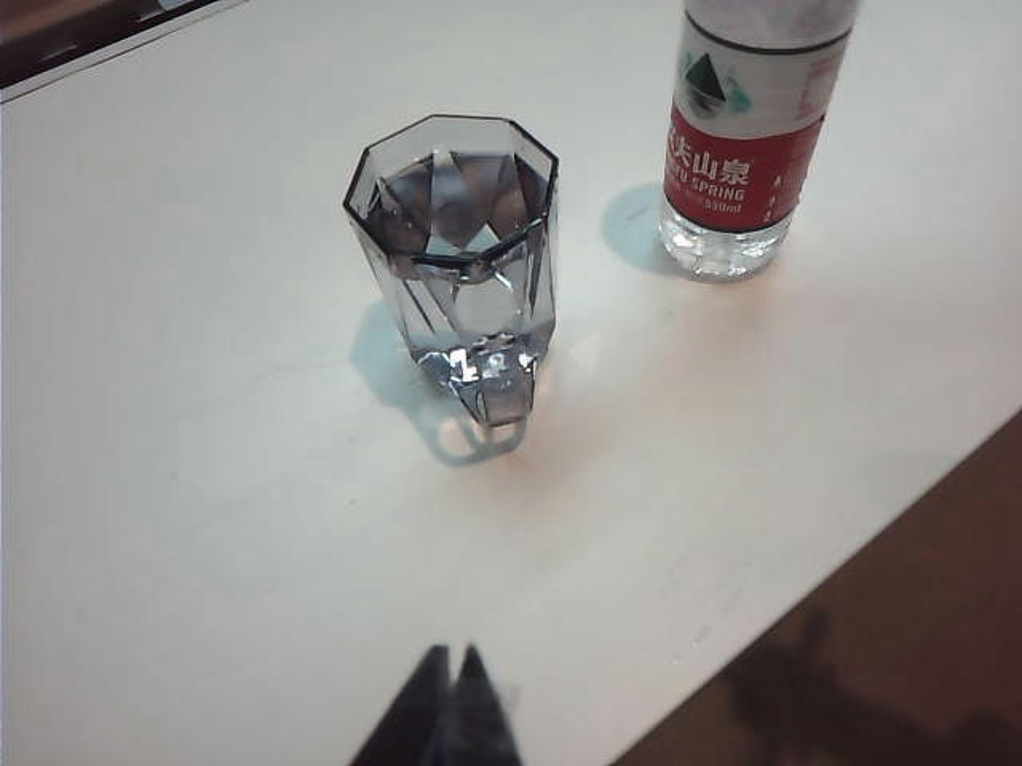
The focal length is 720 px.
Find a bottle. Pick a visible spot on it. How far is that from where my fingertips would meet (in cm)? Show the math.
Where the fingertips would meet: at (453, 675), depth ≈ 9.5 cm
Bottle: at (757, 59), depth ≈ 26.5 cm
Forward = object depth − fingertip depth = 26.5 − 9.5 = 17.0 cm
Right of the fingertips ≈ 9.4 cm
Down from the fingertips ≈ -15.6 cm
Total distance = √(forward² + right² + down²) = √(17.0² + 9.4² + (-15.6)²) = 24.9 cm
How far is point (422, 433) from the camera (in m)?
0.327
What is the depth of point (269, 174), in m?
0.430
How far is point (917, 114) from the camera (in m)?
0.423
